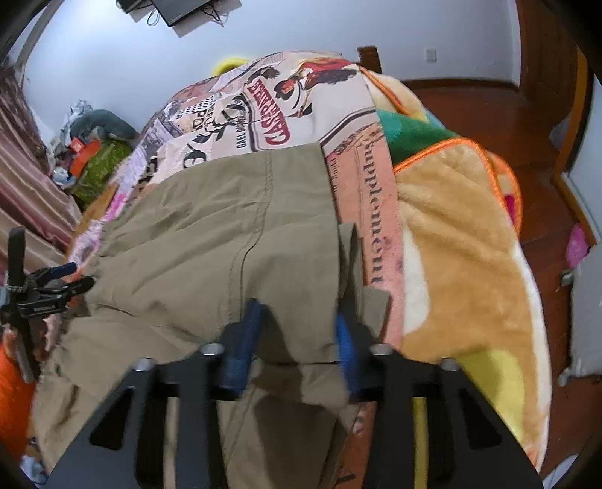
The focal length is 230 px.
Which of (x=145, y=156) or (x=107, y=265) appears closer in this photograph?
(x=107, y=265)

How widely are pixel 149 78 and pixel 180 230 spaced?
62.46 inches

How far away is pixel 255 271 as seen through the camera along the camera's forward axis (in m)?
0.139

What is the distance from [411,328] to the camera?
13.6cm

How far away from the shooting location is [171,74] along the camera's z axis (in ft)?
3.302

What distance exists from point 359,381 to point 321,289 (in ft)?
0.212

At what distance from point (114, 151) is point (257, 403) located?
1.888 meters

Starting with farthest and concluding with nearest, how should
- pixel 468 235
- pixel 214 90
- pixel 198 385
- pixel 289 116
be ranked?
pixel 214 90 → pixel 289 116 → pixel 468 235 → pixel 198 385

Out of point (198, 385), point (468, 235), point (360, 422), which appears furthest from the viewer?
point (468, 235)

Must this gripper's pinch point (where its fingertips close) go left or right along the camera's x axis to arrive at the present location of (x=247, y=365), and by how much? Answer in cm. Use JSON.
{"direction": "left", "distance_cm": 1.8}

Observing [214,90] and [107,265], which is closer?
[107,265]

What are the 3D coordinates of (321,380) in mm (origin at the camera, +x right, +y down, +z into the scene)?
(16, 76, 119)

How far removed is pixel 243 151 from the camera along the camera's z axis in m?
0.306

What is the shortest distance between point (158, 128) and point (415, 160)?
0.730 m

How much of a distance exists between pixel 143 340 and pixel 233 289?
96mm

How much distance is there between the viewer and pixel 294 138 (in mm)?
302

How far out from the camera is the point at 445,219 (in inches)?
6.54

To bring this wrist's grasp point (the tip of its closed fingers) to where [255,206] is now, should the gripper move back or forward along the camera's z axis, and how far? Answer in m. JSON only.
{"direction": "forward", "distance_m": 0.070}

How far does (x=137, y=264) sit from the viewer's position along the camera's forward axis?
19.7 centimetres

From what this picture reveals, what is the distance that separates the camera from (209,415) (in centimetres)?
5.0

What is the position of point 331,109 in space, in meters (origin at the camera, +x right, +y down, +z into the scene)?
(0.051, -0.192, 0.273)

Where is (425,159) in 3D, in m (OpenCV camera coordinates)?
(0.129, -0.088, 0.189)

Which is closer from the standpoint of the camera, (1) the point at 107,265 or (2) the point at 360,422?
(2) the point at 360,422

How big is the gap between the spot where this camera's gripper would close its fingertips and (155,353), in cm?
11.4

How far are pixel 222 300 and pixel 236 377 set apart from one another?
0.078 metres

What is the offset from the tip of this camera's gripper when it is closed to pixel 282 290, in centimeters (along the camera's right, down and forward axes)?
(-0.8, -1.3, 0.3)

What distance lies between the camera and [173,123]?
531 mm
